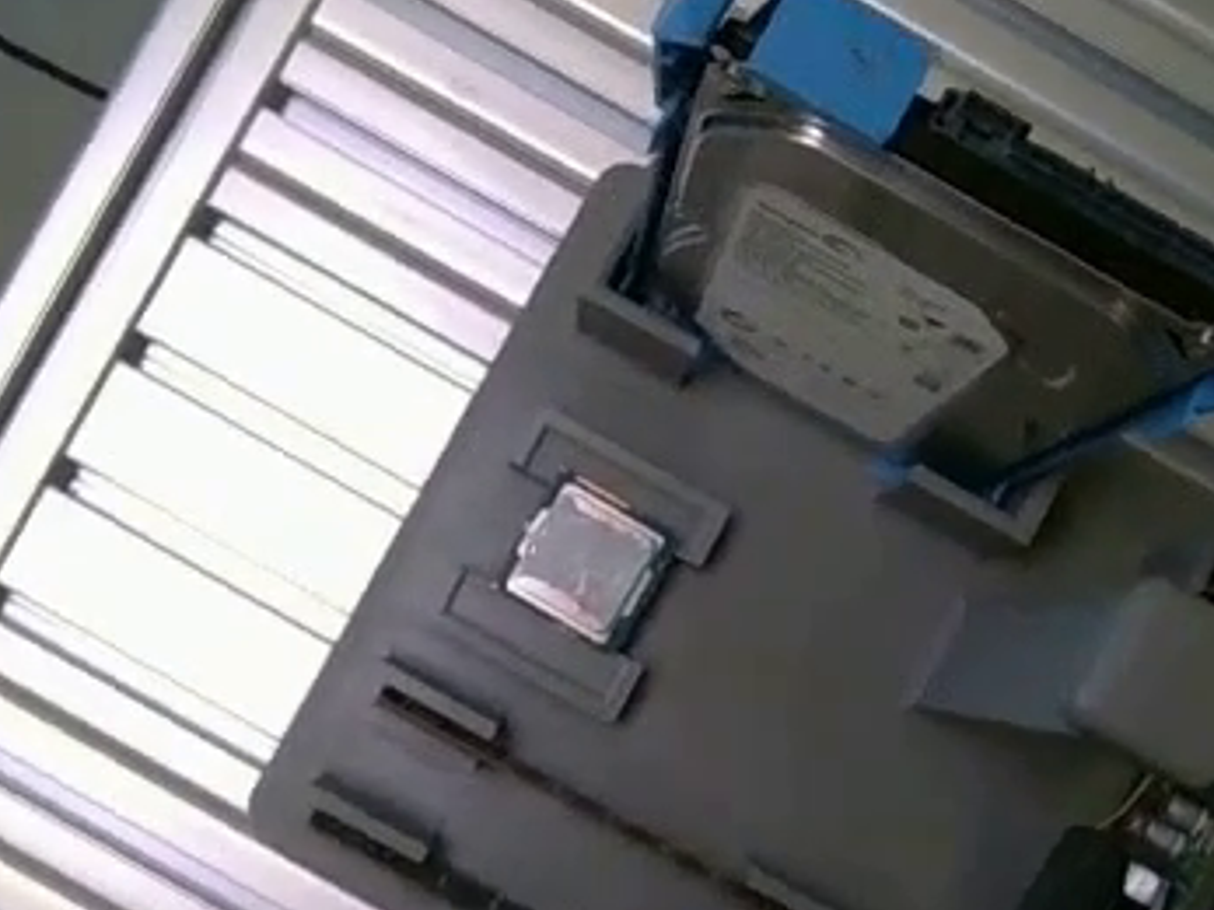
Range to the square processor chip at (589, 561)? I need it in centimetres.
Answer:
approx. 35.9 centimetres
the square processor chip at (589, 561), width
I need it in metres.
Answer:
approx. 0.036 metres
